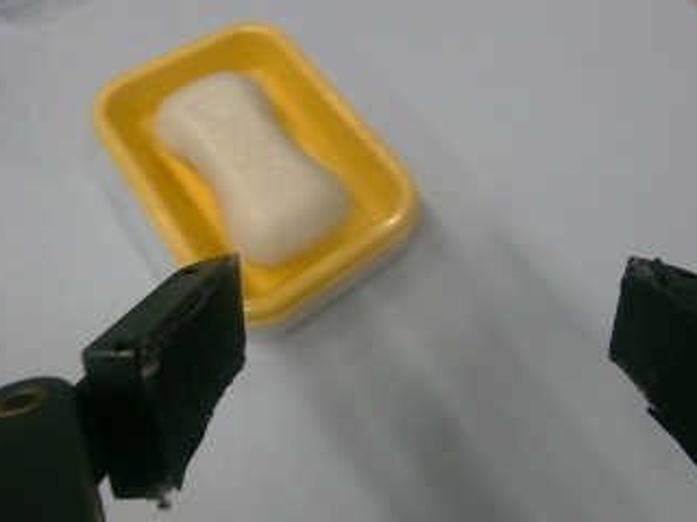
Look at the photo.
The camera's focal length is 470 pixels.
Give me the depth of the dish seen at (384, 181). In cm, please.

19.5 centimeters or so.

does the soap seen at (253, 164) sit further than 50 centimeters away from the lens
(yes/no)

no

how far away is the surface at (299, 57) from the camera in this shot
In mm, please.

213 millimeters or so.

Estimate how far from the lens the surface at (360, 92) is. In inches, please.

It's about 9.9 inches away.

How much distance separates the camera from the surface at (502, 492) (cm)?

Looks like 17.6 centimeters.

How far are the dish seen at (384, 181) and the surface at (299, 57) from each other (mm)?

Around 71 millimeters, point to point.

